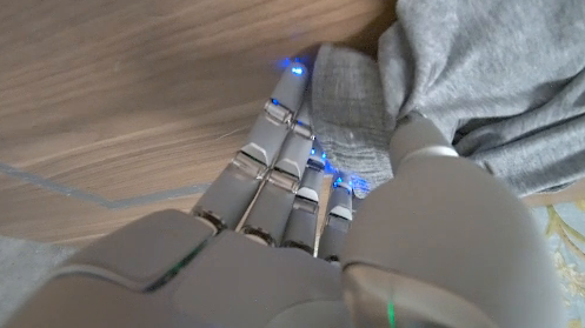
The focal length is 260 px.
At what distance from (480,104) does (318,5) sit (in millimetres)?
88

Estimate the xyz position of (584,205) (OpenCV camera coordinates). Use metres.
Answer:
(0.435, 0.056, 0.342)

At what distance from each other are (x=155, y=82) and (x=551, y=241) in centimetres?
50.9

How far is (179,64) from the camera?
0.129 metres

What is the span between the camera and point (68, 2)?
4.17 inches

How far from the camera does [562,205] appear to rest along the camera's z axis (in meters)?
0.352

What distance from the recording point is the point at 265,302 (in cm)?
6.1

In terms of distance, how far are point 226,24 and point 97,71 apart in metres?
0.065

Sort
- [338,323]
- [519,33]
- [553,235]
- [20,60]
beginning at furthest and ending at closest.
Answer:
[553,235] > [20,60] > [519,33] > [338,323]

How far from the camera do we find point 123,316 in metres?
0.054

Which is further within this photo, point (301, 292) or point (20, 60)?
point (20, 60)

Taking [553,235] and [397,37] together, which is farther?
[553,235]

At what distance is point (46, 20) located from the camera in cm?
11.2

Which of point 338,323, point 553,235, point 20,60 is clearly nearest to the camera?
point 338,323

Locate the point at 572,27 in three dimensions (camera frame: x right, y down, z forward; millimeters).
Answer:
(108, -49, 94)

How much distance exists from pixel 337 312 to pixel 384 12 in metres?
0.104

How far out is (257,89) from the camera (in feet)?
0.469

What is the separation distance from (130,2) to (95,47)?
2.9cm

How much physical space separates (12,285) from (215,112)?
1.510ft

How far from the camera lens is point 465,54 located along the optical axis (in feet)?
0.347

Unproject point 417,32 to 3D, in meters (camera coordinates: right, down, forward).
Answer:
(0.048, -0.046, 0.100)

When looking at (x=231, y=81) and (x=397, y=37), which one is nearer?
(x=397, y=37)

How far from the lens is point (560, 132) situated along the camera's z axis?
124mm
